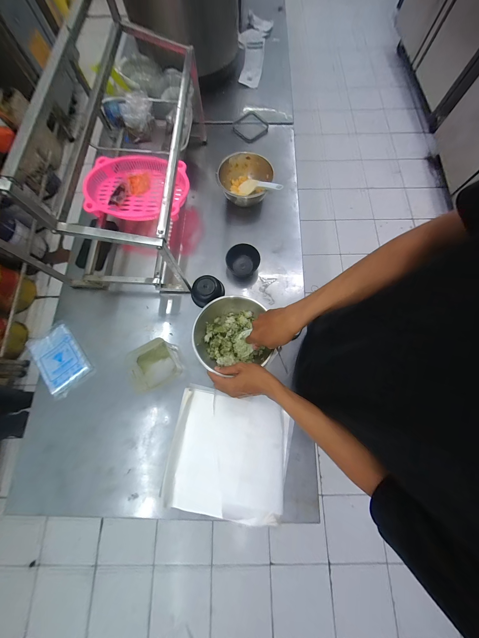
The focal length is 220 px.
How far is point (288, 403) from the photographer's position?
0.40 meters

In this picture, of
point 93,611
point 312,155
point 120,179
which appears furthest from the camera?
point 312,155

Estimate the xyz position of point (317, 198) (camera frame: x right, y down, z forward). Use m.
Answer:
(0.606, -0.939, 1.714)

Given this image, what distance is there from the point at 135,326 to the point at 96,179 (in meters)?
0.44

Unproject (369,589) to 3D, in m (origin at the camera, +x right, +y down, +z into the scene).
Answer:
(0.713, 1.482, 1.200)

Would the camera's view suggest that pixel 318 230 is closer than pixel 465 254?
No

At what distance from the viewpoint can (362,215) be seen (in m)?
1.66

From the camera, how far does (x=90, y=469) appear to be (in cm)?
48.7

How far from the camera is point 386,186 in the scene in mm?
1715

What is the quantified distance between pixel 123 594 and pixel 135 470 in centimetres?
126.6

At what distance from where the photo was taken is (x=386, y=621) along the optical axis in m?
1.15

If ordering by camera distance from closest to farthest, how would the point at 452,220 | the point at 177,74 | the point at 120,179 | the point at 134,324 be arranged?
the point at 452,220
the point at 134,324
the point at 120,179
the point at 177,74

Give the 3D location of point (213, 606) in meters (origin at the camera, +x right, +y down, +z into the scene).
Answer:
(-0.137, 1.515, 1.157)

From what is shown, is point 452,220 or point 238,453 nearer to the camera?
point 452,220

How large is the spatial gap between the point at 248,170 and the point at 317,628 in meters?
2.18

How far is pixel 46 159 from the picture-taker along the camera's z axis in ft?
5.57

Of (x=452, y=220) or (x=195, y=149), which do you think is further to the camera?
(x=195, y=149)

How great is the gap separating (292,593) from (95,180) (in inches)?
80.80

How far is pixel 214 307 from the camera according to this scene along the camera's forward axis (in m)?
0.56

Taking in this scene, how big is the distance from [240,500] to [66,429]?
1.420 feet

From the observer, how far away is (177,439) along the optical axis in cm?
52.0

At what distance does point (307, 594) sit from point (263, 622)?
0.26 meters

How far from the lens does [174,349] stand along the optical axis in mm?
575
